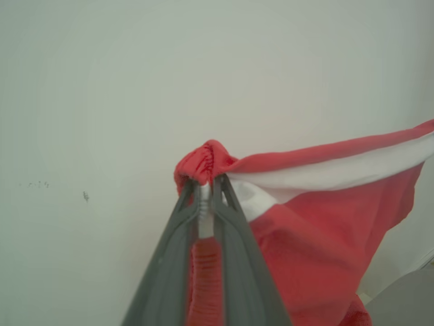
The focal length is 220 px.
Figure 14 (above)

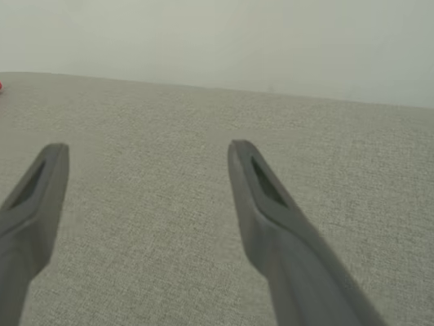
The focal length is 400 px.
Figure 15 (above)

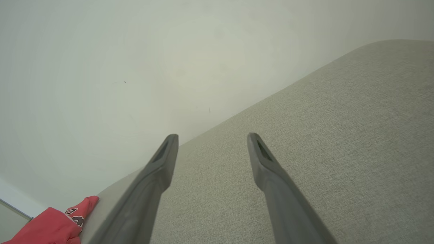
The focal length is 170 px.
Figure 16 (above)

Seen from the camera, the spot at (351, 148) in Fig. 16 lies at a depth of 20.6 cm.
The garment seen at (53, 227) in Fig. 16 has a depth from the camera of 39.0 cm.
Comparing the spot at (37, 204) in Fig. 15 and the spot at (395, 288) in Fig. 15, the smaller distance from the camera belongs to the spot at (37, 204) in Fig. 15.
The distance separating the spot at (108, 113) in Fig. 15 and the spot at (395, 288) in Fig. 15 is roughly 28.0 cm.
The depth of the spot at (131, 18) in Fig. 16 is 50.3 cm.
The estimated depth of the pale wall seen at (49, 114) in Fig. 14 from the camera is 15.5 cm.
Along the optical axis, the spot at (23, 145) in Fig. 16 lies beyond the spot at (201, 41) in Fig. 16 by 21.4 cm.
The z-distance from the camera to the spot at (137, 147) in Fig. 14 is 19.2 cm.
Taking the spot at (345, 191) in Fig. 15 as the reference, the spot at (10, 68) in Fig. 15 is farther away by 46.9 cm.
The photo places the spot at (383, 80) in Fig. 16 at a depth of 26.2 cm.
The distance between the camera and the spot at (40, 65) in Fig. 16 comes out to 57.5 cm.
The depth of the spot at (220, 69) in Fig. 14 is 21.5 cm.
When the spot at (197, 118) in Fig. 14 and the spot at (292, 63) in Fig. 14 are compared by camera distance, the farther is the spot at (292, 63) in Fig. 14.
